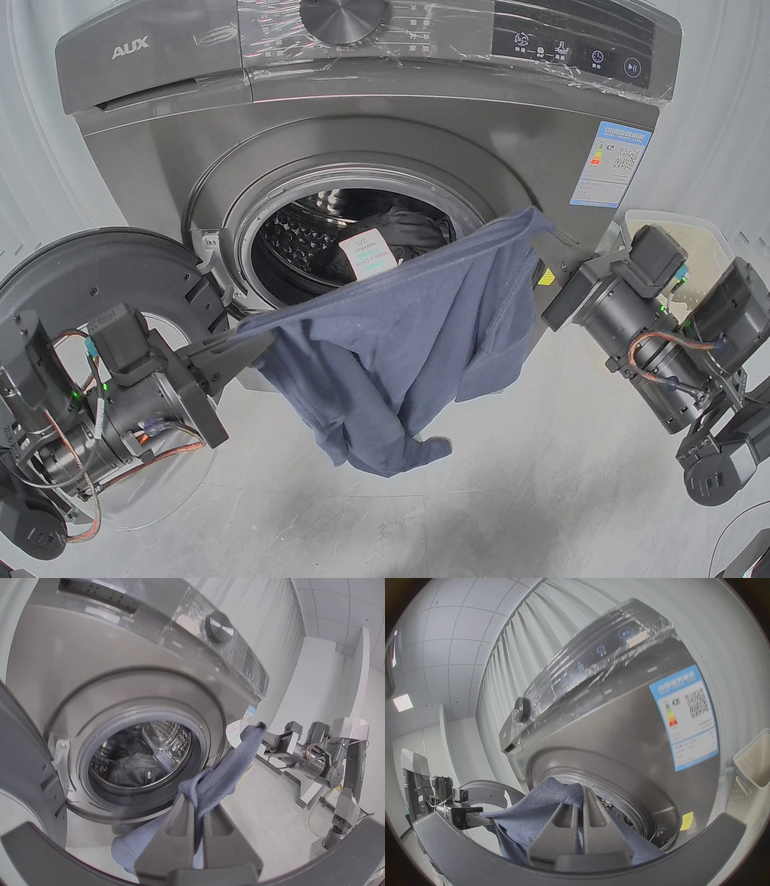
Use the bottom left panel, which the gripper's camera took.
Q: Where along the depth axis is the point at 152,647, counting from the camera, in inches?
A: 5.7 inches.
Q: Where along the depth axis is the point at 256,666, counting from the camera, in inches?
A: 11.2 inches.
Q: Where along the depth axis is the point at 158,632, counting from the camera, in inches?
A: 5.4 inches.
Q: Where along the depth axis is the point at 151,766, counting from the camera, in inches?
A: 18.1 inches.
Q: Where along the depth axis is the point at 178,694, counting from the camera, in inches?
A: 8.8 inches.
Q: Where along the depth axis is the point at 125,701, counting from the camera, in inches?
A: 7.0 inches.
